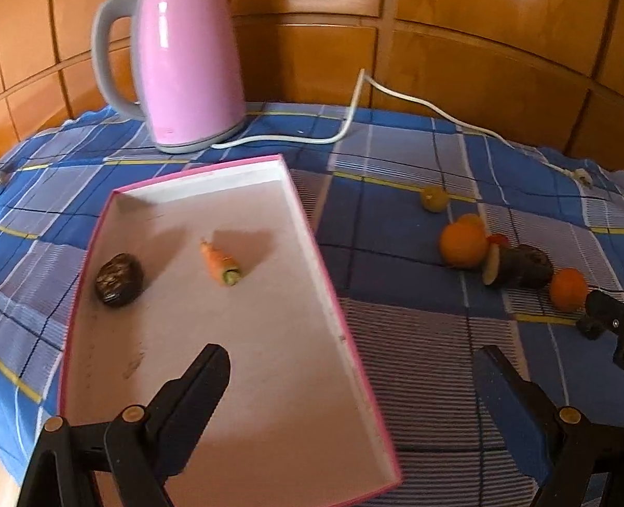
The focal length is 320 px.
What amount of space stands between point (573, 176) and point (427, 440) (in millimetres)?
448

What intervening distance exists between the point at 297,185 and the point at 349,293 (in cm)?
14.1

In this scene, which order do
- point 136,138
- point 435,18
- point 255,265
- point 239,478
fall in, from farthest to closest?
point 136,138 > point 435,18 > point 255,265 > point 239,478

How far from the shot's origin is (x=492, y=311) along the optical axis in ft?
0.71

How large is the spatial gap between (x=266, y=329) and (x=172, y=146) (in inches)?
11.65

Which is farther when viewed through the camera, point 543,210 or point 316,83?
point 316,83

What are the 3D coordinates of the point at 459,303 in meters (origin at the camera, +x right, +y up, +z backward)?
(0.112, -0.039, -0.223)

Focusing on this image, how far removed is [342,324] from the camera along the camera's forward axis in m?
0.17

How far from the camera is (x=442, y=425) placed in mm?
156

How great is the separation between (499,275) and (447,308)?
0.165ft

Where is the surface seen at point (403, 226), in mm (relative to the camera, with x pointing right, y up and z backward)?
(83, 25, -283)

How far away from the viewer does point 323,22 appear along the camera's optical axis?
0.40 m

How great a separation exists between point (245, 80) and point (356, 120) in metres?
0.22

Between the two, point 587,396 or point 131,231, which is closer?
point 587,396

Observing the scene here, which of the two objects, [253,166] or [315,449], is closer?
[315,449]

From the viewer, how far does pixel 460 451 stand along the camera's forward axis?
142 mm

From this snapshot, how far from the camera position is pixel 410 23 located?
0.38 metres

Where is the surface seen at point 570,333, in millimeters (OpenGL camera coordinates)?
(213, -68, -195)

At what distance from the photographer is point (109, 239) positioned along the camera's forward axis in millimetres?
256

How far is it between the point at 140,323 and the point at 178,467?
16.7 cm

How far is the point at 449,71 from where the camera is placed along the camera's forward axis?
410 millimetres

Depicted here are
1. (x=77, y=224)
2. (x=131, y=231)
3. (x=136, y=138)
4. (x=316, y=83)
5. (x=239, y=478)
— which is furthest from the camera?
(x=316, y=83)

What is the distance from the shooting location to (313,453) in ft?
0.48
